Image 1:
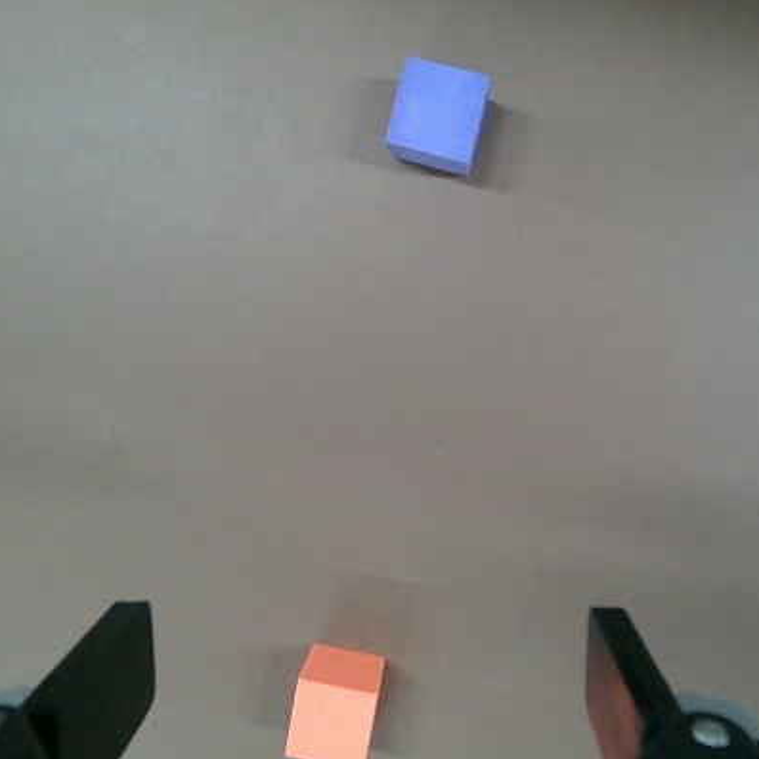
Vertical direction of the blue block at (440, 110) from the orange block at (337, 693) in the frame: up
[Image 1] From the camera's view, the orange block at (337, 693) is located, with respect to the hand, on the left.
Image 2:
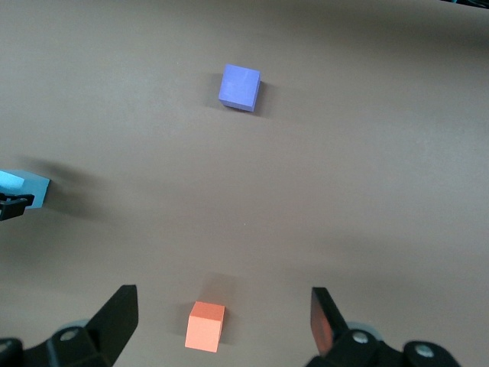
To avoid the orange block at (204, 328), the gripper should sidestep right.
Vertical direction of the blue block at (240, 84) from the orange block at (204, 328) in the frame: up
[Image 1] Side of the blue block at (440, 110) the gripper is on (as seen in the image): left
